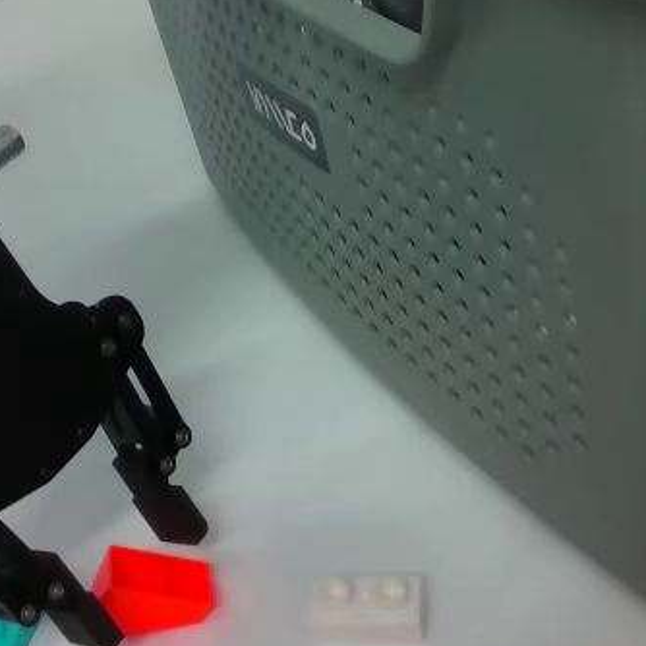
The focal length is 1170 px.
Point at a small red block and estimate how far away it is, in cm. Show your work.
Location: (147, 590)
Edge pixels: (95, 586), (213, 607)
Apparent size = sqrt((213 - 95)^2 + (607 - 586)^2) = 120 px
Real size: about 3.5 cm
Distance from the camera = focal length * real size / apparent size = 1170 * 3.5 / 120 = 34.1 cm
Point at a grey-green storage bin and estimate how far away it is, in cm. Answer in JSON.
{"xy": [565, 204], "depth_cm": 24.5}
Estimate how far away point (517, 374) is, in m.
0.303
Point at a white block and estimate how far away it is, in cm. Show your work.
Location: (372, 606)
Edge pixels: (310, 608), (424, 608)
Apparent size = 424 - 310 = 114 px
Real size: about 3.2 cm
Distance from the camera = focal length * real size / apparent size = 1170 * 3.2 / 114 = 32.8 cm
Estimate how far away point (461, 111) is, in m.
0.262
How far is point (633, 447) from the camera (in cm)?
27.2
